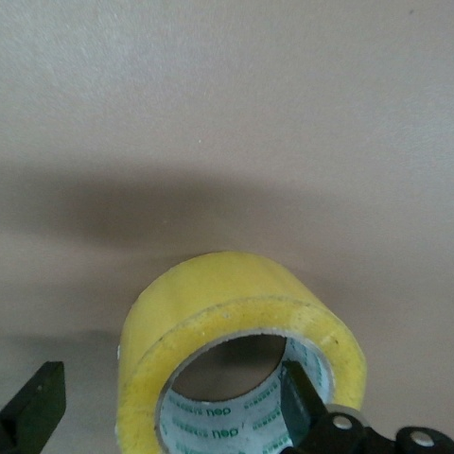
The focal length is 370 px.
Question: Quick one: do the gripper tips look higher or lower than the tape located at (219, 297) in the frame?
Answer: lower

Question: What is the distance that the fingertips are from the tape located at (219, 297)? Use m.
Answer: 0.050 meters

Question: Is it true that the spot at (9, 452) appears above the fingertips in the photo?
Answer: no

